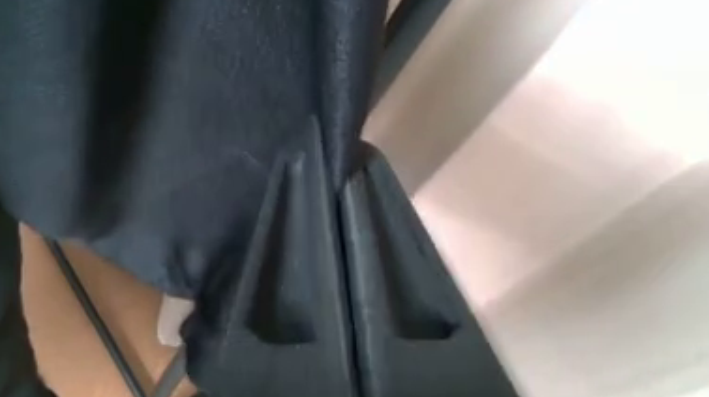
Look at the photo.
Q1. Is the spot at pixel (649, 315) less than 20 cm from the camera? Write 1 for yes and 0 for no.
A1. 0

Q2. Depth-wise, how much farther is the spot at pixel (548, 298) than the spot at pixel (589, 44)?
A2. ~14.1 cm

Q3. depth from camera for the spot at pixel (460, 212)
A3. ~53.5 cm

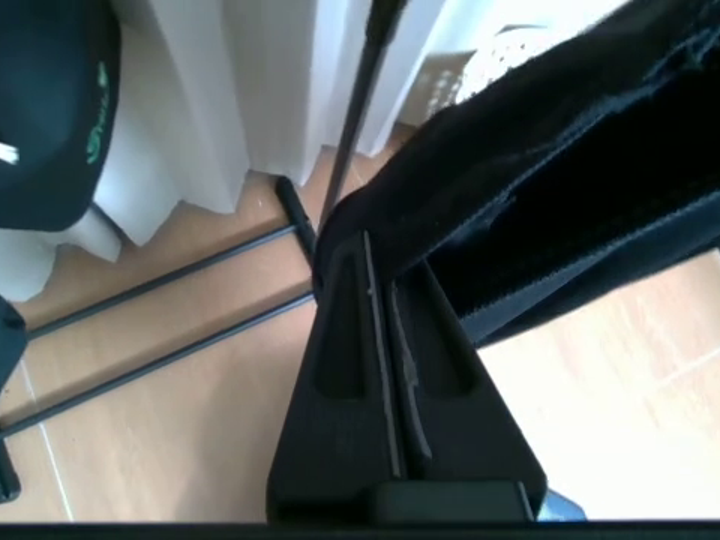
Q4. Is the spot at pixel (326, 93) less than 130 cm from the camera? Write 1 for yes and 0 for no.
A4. 1

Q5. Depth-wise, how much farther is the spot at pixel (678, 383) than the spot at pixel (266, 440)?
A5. ~18.9 cm

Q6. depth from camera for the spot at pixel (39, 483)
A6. ~93.2 cm

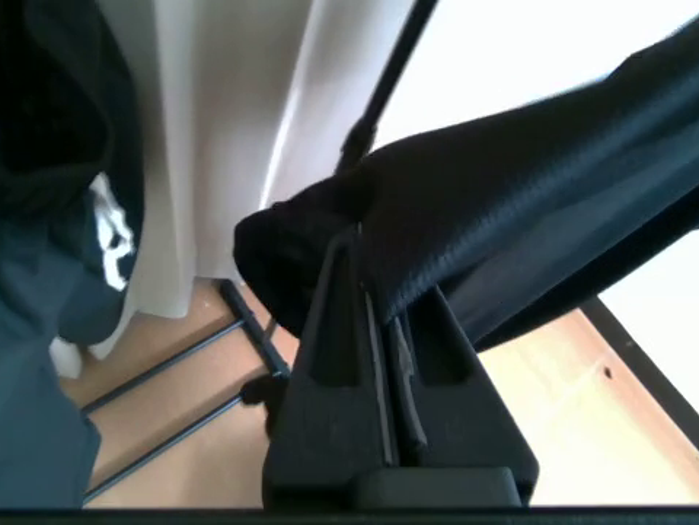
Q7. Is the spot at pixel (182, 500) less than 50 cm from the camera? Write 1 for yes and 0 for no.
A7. 0

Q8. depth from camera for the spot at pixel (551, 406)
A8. ~142.6 cm

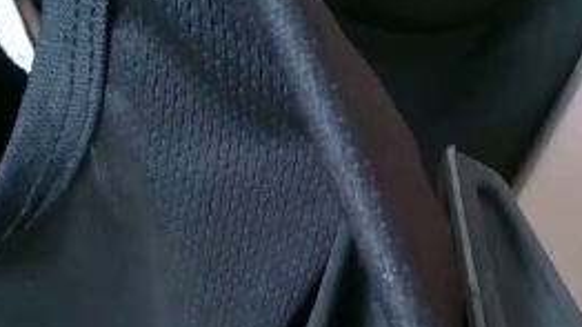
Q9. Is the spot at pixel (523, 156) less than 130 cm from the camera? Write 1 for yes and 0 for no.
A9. 1

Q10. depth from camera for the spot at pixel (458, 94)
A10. ~63.6 cm

